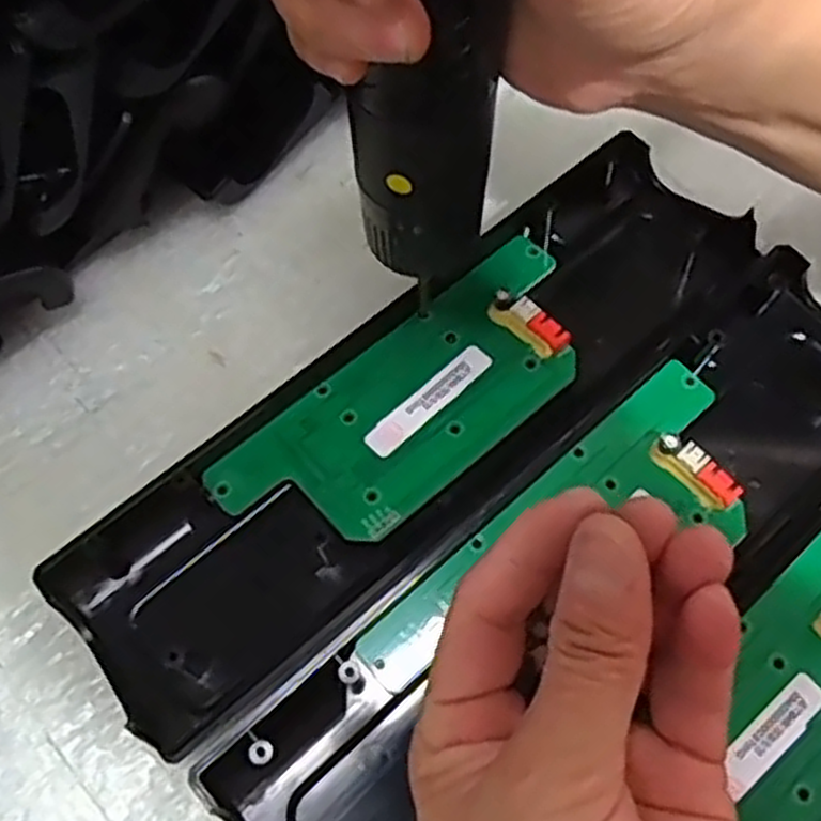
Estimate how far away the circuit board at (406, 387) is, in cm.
27.6
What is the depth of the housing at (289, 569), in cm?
27.7
